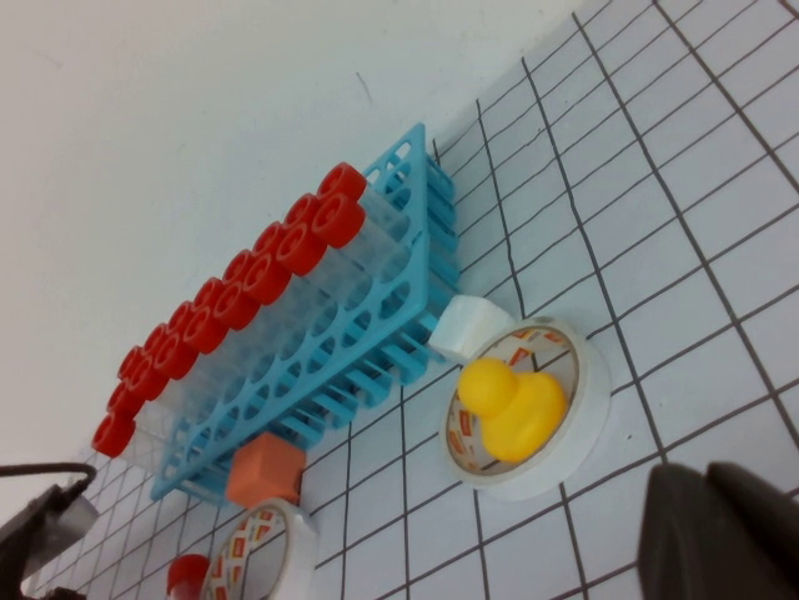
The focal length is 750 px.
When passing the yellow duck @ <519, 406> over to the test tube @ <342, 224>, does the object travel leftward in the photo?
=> yes
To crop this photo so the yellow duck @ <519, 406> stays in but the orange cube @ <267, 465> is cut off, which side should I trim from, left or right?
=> left
